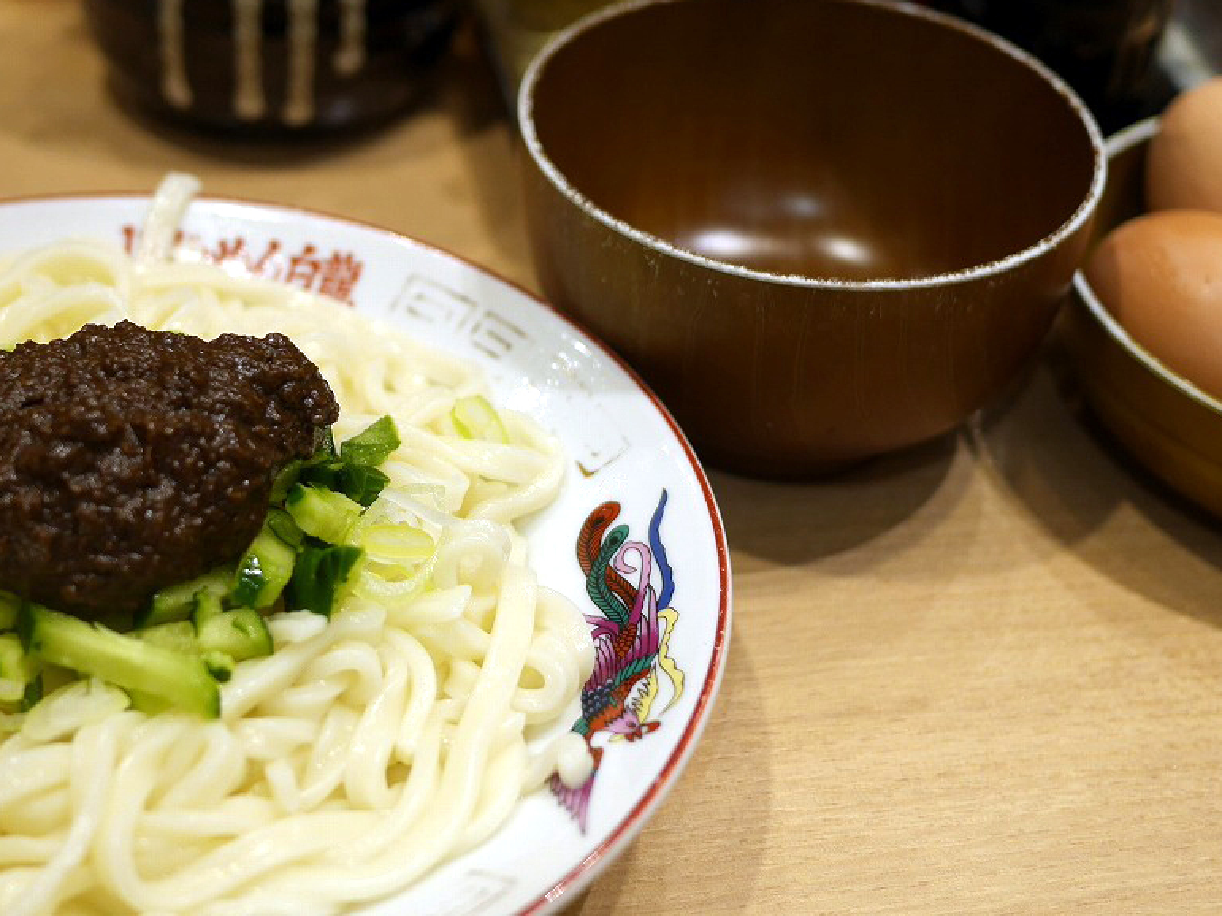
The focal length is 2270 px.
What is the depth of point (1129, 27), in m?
0.493
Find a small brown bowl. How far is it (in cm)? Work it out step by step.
Location: (807, 211)
Opposite edges: (528, 151), (1072, 273)
Apparent size = √((1072 - 528)² + (273 - 151)²) = 558 px
Physical size ≈ 11.6 cm
Depth = focal length × physical size / apparent size = 2270 × 11.6 / 558 = 47.2 cm
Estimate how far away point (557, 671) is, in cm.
38.1
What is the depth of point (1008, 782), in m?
0.403
